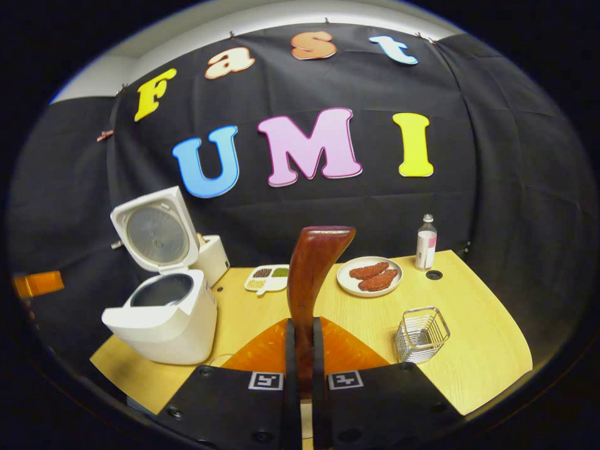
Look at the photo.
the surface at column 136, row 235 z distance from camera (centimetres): 42.6
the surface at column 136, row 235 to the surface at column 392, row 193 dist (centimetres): 88.9
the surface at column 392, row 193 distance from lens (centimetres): 70.7
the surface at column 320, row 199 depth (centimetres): 74.8
